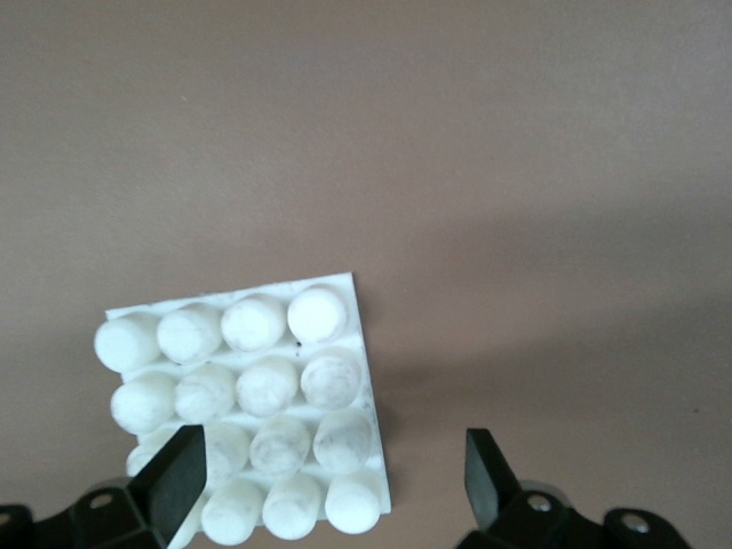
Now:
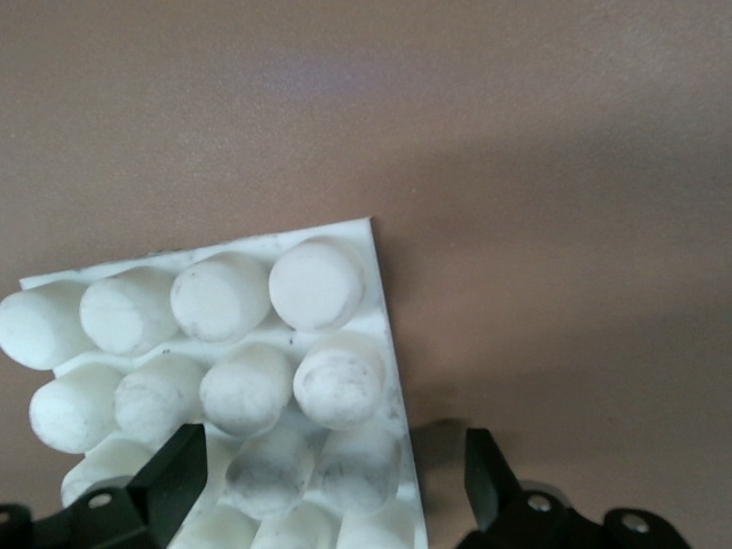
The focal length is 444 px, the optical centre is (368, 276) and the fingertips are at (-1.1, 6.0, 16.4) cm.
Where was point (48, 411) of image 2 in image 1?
[126, 402]
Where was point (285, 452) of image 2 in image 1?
[292, 429]
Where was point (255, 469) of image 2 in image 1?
[272, 441]
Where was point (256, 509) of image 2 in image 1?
[271, 471]
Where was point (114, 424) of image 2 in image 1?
[174, 411]
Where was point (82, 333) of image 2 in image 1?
[157, 347]
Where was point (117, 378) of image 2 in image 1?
[173, 380]
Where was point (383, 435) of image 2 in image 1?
[359, 417]
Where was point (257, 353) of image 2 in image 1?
[274, 362]
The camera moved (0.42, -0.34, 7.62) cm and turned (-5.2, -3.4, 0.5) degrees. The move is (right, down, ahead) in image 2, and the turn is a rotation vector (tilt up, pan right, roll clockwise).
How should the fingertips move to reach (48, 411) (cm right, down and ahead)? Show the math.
Match in image 1: (126, 402)
Lens distortion: small
Corrected for the turn = (126, 402) rotated by (5.2, 3.4, -0.5) degrees = (165, 358)
Parallax in x = 165 - 48 = 117 px
Pixels from centre = 165 - 368 = -203 px
Depth = (focal length · move right - pixels from centre · move ahead) / parallax = (444 · 0.42 - (-203) · 7.62) / 117 = (186.48 - (-1546.86)) / 117 = 1733.34 / 117 = 14.8 cm
Right of the camera ≈ -10.8 cm
Down from the camera ≈ 4.6 cm
Offset = (right, down, depth) - fingertips = (-10.8, 4.6, 14.8) - (-1.1, 6.0, 16.4) = (-9.7, -1.4, -1.6) cm
Would the fingertips close on that exact spot? no
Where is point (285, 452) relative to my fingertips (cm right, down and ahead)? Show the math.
Match in image 1: (292, 429)
Lens distortion: small
Corrected for the turn = (292, 429) rotated by (5.2, 3.4, -0.5) degrees = (322, 385)
Parallax in y = 385 - 452 = -67 px
Pixels from centre = 385 - 276 = 109 px
Depth = (focal length · move down - pixels from centre · move ahead) / parallax = (444 · (-0.34) - 109 · 7.62) / (-67) = (-150.96 - 830.58) / (-67) = -981.54 / (-67) = 14.6 cm
Right of the camera = (x - centre x) · depth / focal length = (285 - 368) · 14.6 / 444 = -2.7 cm
Down from the camera = (y - centre y) · depth / focal length = (452 - 276) · 14.6 / 444 = 5.8 cm
Offset = (right, down, depth) - fingertips = (-2.7, 5.8, 14.6) - (-1.1, 6.0, 16.4) = (-1.6, -0.2, -1.8) cm
Would the fingertips close on that exact spot? yes
